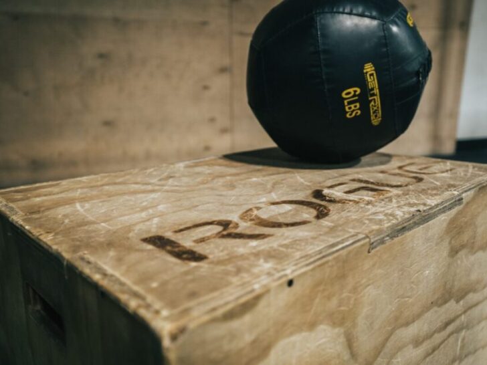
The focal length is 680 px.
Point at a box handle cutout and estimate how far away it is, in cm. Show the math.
Pixel: (45, 315)
Edge pixels: (25, 283), (65, 343)
Size in pixels = √((65 − 25)² + (343 − 283)²) = 72 px
True size ≈ 9.0 cm
Distance from the camera = focal length × true size / size in pixels = 680 × 9.0 / 72 = 85.0 cm
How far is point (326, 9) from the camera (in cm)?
99.5
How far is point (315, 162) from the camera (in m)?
1.126
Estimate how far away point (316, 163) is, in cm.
112.6
